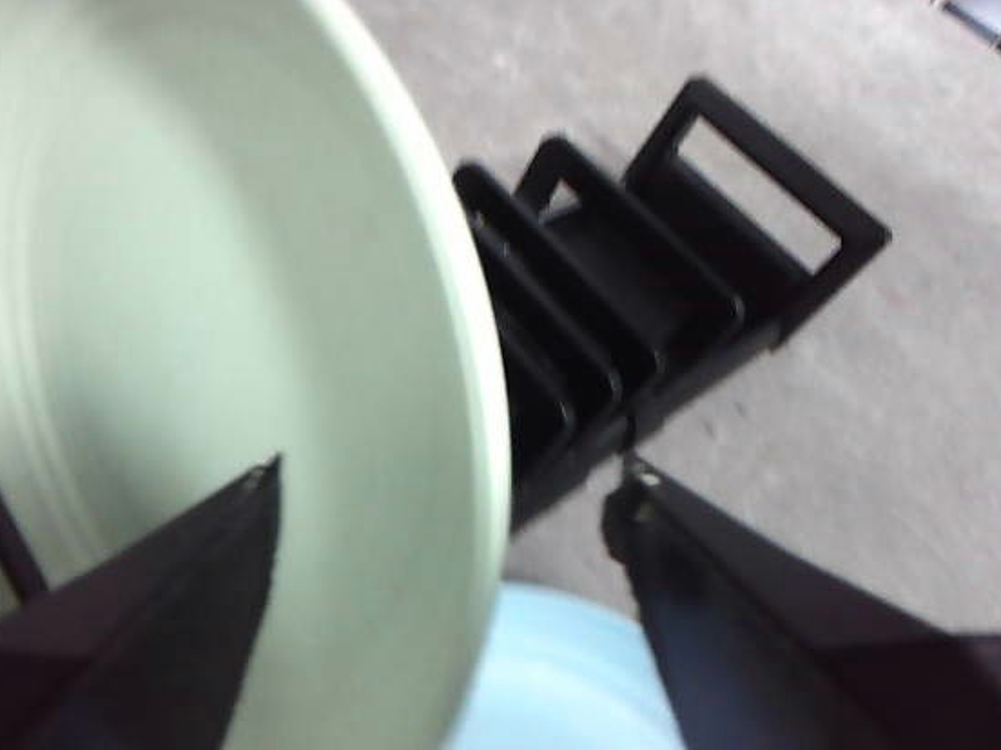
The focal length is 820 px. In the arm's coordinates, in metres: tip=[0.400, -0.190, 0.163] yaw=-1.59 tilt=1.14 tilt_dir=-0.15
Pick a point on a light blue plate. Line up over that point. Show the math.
Light blue plate: at (568, 678)
Going straight down, the gripper lands at: (450, 482)
Offset right in the image ≈ 0.081 m
Offset up in the image ≈ 0.029 m (measured parallel to the ground, though from here the point appears below the landing spot)
Image right, in the arm's axes = (cos(yaw), sin(yaw)) = (cos(-1.59), sin(-1.59)) = (-0.019, -1.000)
Image up, in the arm's axes = (-sin(yaw), cos(yaw)) = (1.000, -0.019)
Move = offset right · image right + offset up · image up = 0.081 · (-0.019, -1.000) + 0.029 · (1.000, -0.019) = (0.027, -0.082) m
Goal = tip + move = (0.400, -0.190) + (0.027, -0.082) = (0.427, -0.272) m
Distance to move = √(0.027² + (-0.082)²) = 0.086 m
Lined up before moving (within 0.02 m)? 0.086 ≥ 0.02, so no
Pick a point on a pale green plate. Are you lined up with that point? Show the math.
Pale green plate: at (185, 261)
Going straight down, the gripper lands at: (450, 482)
Offset right in the image ≈ -0.054 m
Offset up in the image ≈ 0.067 m
Image right, in the arm's axes = (cos(yaw), sin(yaw)) = (cos(-1.59), sin(-1.59)) = (-0.019, -1.000)
Image up, in the arm's axes = (-sin(yaw), cos(yaw)) = (1.000, -0.019)
Move = offset right · image right + offset up · image up = -0.054 · (-0.019, -1.000) + 0.067 · (1.000, -0.019) = (0.068, 0.053) m
Goal = tip + move = (0.400, -0.190) + (0.068, 0.053) = (0.468, -0.137) m
Distance to move = √(0.068² + 0.053²) = 0.086 m
Lined up (within 0.02 m)? 0.086 ≥ 0.02, so no
